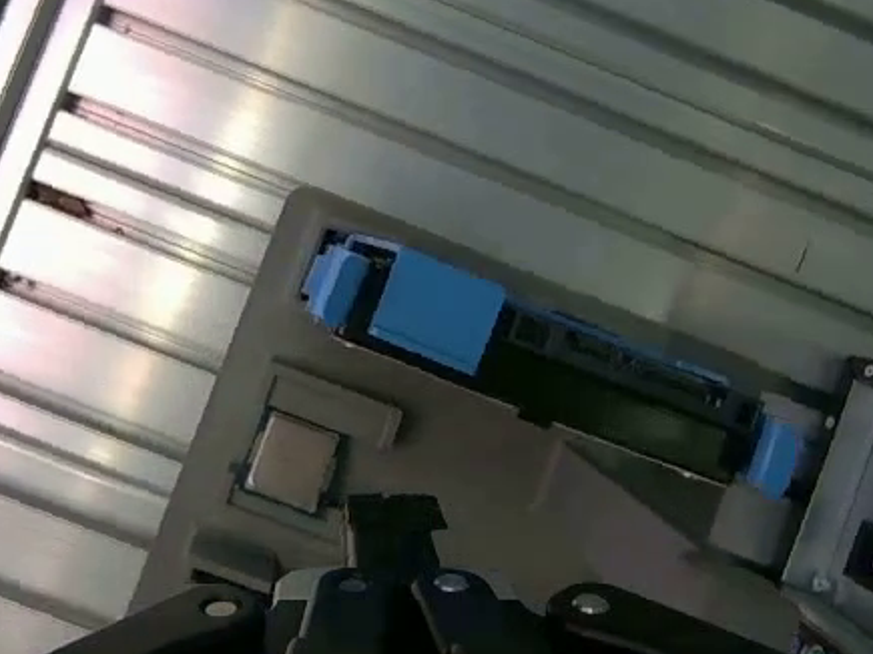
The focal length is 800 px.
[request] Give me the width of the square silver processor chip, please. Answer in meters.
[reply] 0.032 m
